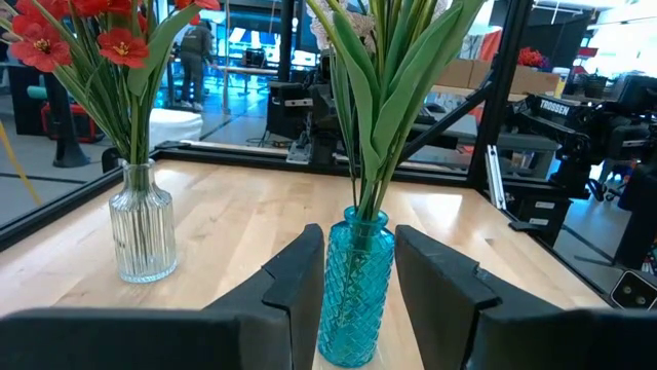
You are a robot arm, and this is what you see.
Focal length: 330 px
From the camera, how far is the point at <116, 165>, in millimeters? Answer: Roughly 673 mm.
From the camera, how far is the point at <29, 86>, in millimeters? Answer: Roughly 3404 mm.
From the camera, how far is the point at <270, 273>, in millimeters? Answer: Roughly 73 mm.
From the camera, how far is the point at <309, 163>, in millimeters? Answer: Roughly 765 mm.
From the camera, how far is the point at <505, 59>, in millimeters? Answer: Roughly 686 mm.
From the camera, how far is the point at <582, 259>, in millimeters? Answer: Roughly 2418 mm.
